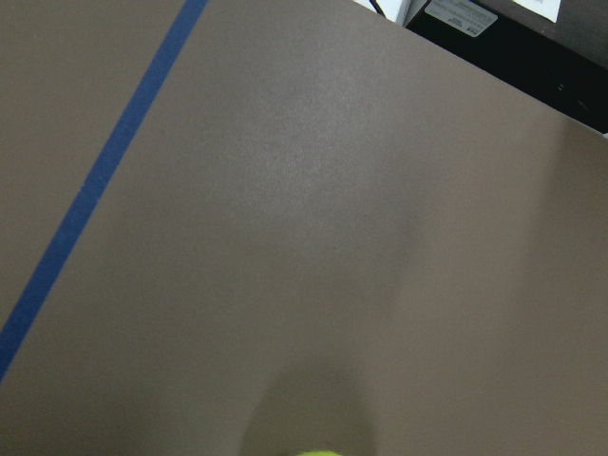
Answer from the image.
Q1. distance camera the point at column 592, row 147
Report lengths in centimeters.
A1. Roughly 26.6cm from the viewpoint.

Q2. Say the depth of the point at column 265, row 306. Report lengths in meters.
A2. It's 0.210m away.

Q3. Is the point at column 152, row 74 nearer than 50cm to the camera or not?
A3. Yep.

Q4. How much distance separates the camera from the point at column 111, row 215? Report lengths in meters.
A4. It's roughly 0.201m from the lens.

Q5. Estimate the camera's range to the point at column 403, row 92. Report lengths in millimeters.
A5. The camera is 243mm from the point at column 403, row 92.

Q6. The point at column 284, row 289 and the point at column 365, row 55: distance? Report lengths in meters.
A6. It's about 0.135m.

